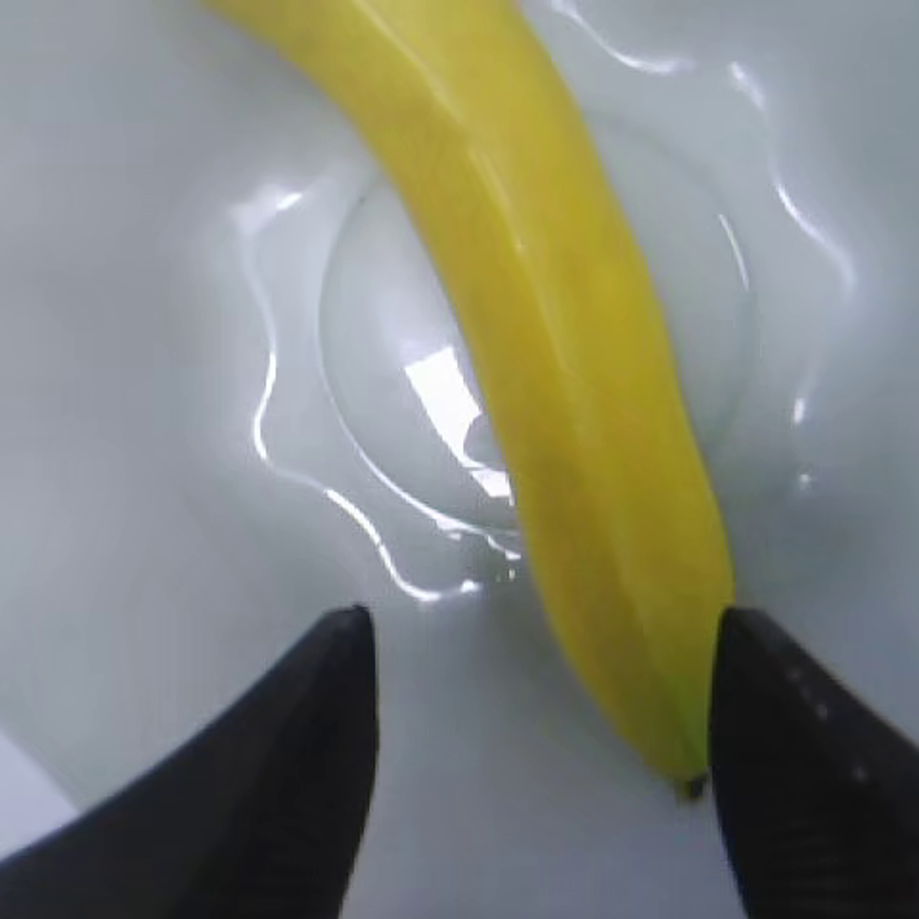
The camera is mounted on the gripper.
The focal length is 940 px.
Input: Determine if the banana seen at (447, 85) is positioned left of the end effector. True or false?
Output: true
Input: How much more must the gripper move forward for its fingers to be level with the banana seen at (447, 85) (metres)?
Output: About 0.061 m, forward only.
